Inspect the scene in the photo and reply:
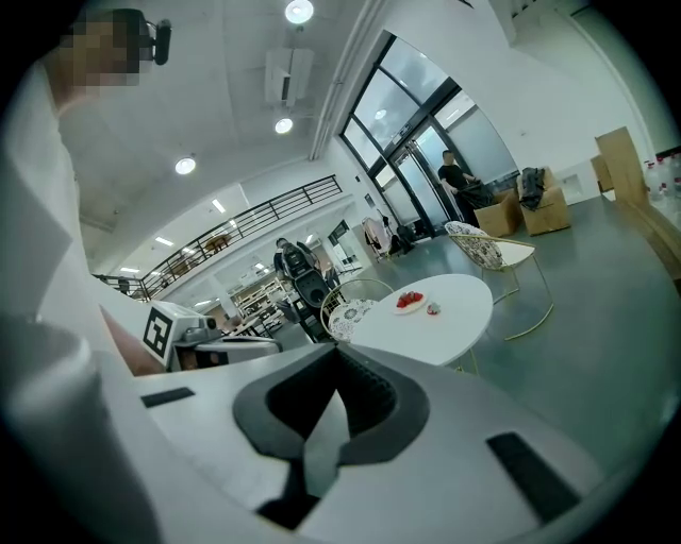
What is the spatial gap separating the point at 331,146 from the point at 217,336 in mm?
6280

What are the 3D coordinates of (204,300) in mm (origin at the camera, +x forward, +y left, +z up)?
(4446, 4515, -1068)

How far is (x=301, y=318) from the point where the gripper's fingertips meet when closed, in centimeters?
227.8

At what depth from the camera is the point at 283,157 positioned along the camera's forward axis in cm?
489.8

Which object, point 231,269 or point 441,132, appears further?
point 231,269

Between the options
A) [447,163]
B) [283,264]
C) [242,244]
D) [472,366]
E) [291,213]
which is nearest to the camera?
[472,366]

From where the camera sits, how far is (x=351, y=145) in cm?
452.7

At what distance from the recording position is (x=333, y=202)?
205.46 inches

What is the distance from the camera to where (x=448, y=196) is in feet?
10.302

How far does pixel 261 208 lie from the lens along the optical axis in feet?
15.442

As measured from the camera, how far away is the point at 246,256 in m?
4.370

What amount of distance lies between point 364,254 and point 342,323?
15.037ft

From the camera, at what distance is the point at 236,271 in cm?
451.0

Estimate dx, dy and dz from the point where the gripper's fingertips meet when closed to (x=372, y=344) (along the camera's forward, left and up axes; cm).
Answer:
(36.2, -11.3, -18.6)

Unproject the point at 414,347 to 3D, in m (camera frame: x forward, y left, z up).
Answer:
(0.358, -0.189, -0.200)

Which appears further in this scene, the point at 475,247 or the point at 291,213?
the point at 291,213

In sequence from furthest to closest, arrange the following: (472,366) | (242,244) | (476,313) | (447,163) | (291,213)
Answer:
1. (291,213)
2. (242,244)
3. (447,163)
4. (472,366)
5. (476,313)

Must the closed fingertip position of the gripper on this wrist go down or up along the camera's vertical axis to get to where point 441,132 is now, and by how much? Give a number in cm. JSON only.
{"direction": "up", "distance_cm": 285.2}

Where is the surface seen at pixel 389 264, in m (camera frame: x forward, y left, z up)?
(4.370, -1.421, 0.126)

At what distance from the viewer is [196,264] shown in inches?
159.01

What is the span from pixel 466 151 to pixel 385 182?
244.8 centimetres

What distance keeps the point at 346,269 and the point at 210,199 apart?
543.8 centimetres

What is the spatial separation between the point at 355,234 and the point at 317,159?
10.985ft

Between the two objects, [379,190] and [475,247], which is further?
[379,190]

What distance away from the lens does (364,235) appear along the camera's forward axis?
541.2 cm

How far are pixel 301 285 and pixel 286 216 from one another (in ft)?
11.833

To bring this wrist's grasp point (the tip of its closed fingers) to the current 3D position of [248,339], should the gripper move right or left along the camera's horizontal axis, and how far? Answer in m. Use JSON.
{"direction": "left", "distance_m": 0.131}
